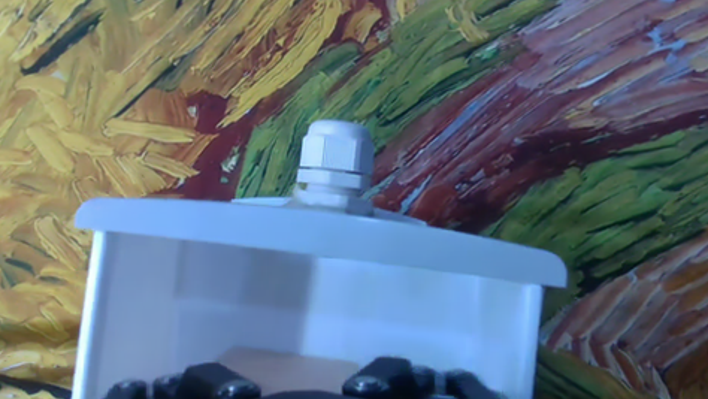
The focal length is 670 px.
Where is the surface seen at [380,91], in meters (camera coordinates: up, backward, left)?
(0.066, -0.411, -0.016)

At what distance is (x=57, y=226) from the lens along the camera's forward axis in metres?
0.416

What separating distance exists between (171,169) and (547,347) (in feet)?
0.822

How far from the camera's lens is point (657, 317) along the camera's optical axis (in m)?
0.406

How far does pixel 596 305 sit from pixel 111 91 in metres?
0.321

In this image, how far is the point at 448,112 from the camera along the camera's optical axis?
1.343ft

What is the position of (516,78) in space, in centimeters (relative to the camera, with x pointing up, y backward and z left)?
(7.3, -40.9, -9.7)

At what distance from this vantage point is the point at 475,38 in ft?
1.342

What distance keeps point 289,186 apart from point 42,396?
202mm

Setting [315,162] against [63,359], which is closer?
[315,162]

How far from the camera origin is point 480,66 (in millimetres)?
409

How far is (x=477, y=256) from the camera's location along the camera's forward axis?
0.190 meters

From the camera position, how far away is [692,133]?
406mm

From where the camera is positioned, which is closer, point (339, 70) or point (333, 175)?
point (333, 175)

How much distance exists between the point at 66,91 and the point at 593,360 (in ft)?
1.178

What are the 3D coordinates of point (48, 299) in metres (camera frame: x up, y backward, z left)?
(-0.063, -0.416, 0.192)

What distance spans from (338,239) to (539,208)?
0.769 feet

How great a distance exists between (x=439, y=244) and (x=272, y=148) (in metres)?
0.241

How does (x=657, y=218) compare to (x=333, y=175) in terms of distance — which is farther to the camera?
(x=657, y=218)

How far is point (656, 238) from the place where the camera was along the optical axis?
406mm

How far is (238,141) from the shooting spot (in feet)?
1.356
